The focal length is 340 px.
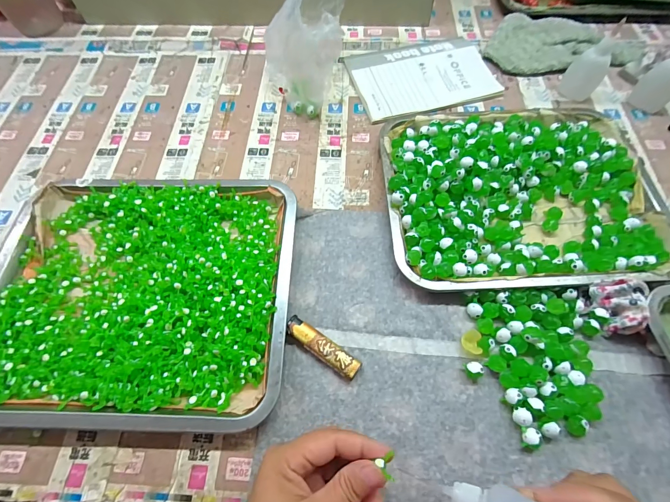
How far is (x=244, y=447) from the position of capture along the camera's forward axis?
29.0 cm

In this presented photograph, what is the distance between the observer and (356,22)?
566 millimetres

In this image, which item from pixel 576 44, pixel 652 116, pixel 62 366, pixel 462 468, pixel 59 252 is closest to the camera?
pixel 462 468

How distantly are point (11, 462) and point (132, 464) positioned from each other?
0.108m

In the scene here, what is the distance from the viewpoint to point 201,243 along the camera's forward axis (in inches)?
14.16

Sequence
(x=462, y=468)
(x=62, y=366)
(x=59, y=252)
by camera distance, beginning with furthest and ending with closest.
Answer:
(x=59, y=252) > (x=62, y=366) > (x=462, y=468)

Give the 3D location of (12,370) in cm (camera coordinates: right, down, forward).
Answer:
(-29.7, 11.0, 30.9)

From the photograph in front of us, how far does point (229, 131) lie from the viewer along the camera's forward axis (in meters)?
0.460

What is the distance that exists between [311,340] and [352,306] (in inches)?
2.17

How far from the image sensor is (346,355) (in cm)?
31.1

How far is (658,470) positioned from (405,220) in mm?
295

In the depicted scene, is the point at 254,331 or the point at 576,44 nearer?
the point at 254,331

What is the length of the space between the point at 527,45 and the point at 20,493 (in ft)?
2.546

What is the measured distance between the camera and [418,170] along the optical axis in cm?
39.0

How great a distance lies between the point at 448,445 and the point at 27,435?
0.368m

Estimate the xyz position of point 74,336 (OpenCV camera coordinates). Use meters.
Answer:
(-0.251, 0.082, 0.324)

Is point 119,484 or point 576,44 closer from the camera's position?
point 119,484

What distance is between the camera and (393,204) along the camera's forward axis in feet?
1.219

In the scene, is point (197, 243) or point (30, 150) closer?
point (197, 243)

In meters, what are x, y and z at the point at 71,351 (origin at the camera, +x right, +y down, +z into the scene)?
(-0.248, 0.094, 0.315)

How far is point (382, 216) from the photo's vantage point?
15.39 inches

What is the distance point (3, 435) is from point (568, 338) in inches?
20.56

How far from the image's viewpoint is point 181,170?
1.410 ft
